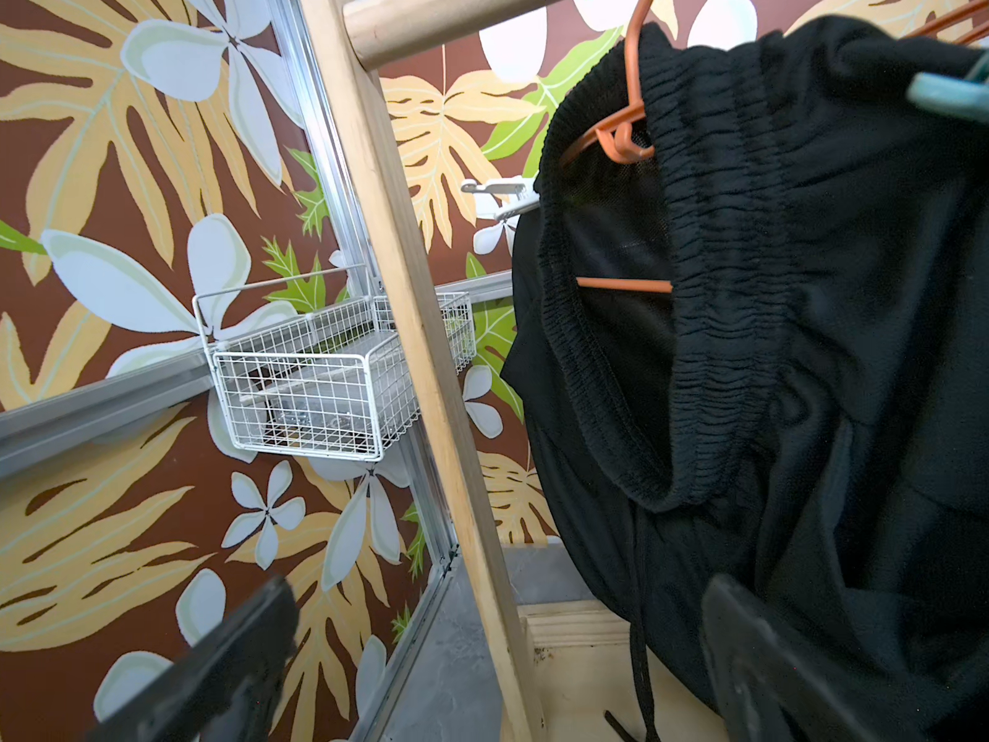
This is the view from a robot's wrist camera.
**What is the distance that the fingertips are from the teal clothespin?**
~152 millimetres

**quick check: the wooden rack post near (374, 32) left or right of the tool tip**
left

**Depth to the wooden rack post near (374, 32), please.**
~218 millimetres

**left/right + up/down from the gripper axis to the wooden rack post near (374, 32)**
64 millimetres to the left; 136 millimetres up

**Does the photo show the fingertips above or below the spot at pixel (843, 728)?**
above

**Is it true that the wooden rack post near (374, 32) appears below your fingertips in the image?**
no

